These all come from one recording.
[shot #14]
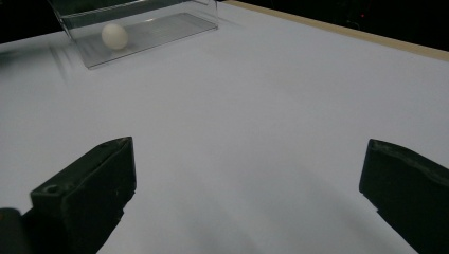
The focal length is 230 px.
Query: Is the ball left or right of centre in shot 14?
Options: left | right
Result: left
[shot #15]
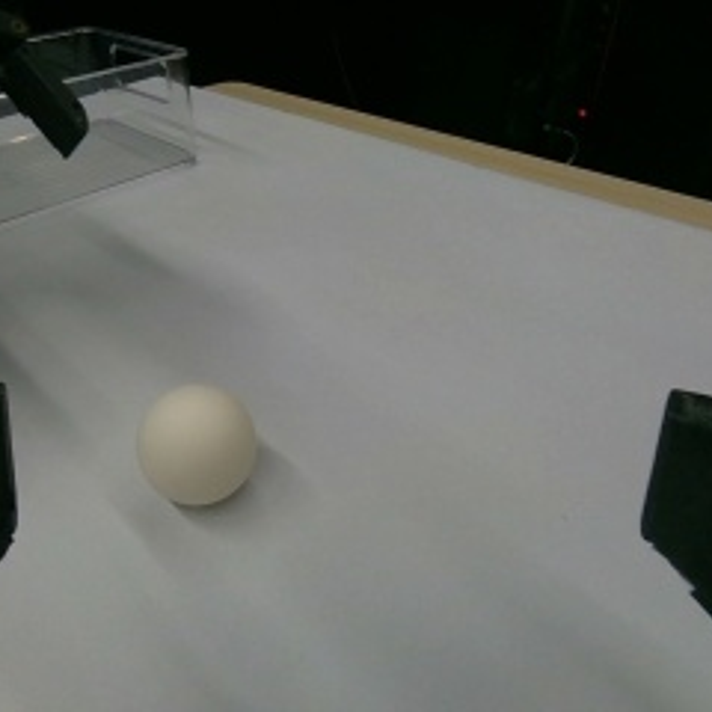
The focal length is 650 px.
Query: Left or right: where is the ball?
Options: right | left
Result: left
